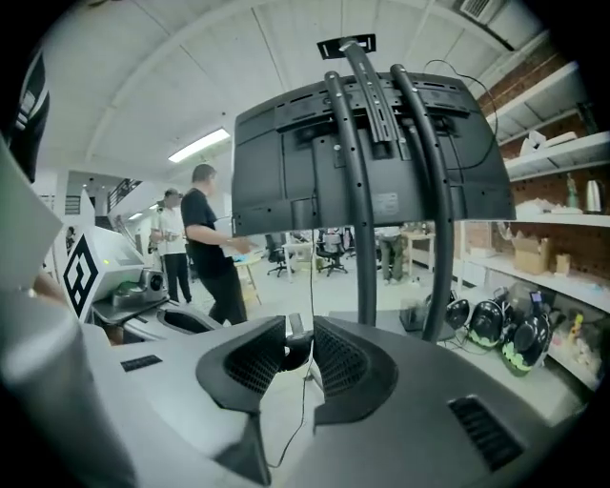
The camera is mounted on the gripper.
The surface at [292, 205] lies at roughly 47.7 cm from the camera.
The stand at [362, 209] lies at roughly 31.5 cm from the camera.
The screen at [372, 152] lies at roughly 36.7 cm from the camera.
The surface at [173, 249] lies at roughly 160.4 cm from the camera.
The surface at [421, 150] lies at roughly 30.9 cm from the camera.
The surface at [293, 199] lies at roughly 49.3 cm from the camera.
